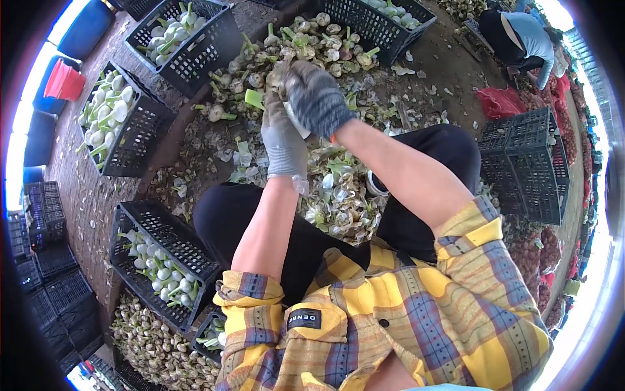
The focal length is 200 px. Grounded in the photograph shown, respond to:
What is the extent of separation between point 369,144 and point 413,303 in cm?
19.3

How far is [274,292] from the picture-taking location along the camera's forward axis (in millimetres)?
255

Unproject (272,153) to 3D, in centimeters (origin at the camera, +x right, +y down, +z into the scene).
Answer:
(-5.5, -5.3, 25.9)

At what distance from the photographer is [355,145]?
23.3 cm

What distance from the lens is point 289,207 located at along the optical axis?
0.29 meters

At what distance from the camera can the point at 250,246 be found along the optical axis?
0.859 ft

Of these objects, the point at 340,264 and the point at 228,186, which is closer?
the point at 228,186

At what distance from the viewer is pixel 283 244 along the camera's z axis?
0.29 metres

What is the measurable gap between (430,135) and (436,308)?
0.26 metres

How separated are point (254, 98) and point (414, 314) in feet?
1.13

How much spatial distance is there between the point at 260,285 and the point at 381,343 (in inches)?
6.66

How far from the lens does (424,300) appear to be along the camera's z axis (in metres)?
0.18

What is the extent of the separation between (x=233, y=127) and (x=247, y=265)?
1.962 ft

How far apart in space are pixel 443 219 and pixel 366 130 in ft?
0.51

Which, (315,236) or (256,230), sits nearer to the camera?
(256,230)

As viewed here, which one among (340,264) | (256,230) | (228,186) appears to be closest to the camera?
(256,230)

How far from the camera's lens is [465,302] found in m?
0.14

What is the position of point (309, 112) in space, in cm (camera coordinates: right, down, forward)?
(-0.6, -9.7, 22.6)

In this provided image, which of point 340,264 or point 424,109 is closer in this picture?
point 340,264

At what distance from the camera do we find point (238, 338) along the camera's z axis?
177 millimetres

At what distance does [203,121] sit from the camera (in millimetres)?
693

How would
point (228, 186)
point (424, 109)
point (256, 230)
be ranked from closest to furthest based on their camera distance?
point (256, 230) < point (228, 186) < point (424, 109)

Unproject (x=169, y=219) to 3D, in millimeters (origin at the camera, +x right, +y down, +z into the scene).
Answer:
(-582, 102, 647)
